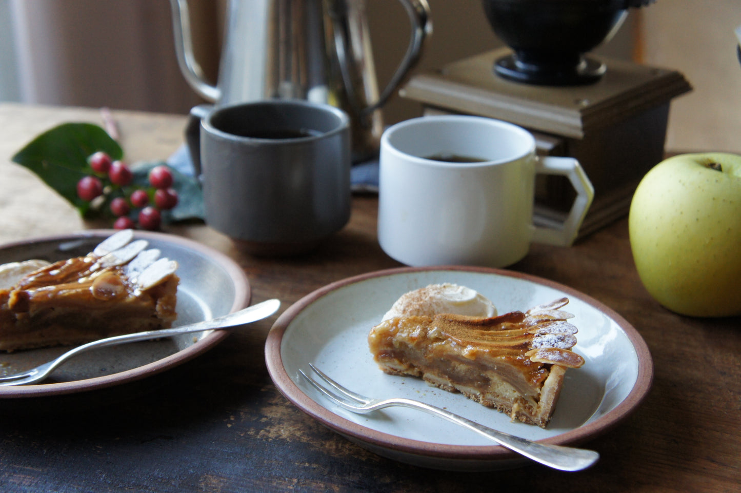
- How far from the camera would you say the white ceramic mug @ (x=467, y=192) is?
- About 22.5 in.
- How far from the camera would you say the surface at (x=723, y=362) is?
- About 20.8 in.
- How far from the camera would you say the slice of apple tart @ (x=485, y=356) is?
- About 18.9 in.
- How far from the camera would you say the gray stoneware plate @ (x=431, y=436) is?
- About 18.2 in.
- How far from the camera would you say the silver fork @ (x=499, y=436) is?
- About 17.1 in.
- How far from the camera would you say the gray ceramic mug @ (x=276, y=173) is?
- About 23.3 in.
